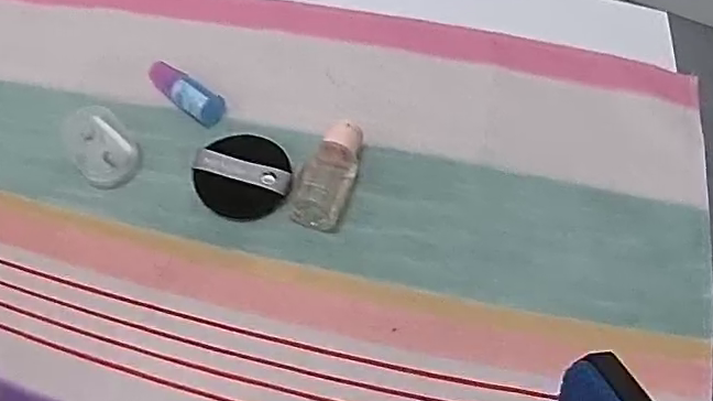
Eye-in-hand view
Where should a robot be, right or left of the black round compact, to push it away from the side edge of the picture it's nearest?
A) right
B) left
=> B)
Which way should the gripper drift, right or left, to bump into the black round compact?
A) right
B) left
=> B)
